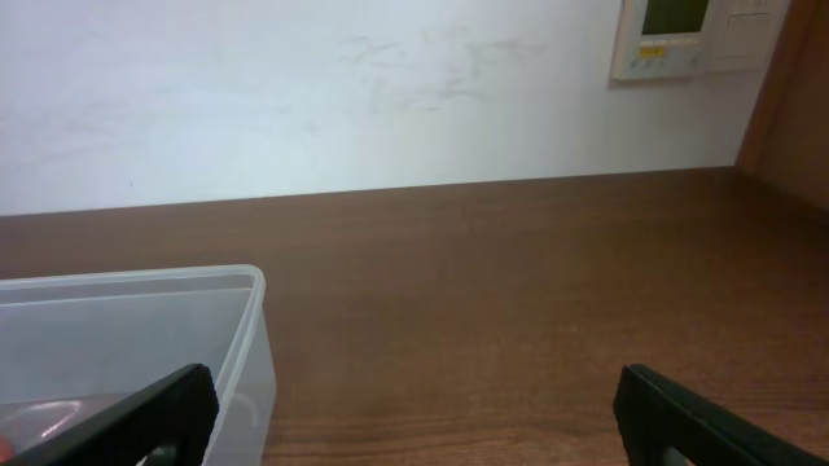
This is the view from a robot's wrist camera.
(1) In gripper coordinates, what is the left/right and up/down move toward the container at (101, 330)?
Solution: 8.4 inches to the left, 4.3 inches down
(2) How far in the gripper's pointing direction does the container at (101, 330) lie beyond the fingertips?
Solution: Roughly 6.2 inches
